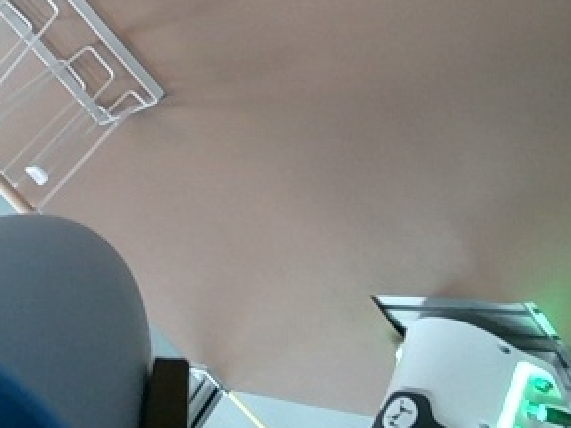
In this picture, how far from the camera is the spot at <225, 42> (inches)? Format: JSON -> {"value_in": 26.1}
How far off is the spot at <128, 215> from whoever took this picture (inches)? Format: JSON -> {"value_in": 41.3}
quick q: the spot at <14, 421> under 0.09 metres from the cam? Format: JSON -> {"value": false}
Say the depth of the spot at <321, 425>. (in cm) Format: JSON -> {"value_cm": 126.7}
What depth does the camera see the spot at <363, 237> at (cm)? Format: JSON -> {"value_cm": 79.3}
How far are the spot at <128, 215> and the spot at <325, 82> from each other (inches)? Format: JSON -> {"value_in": 19.4}
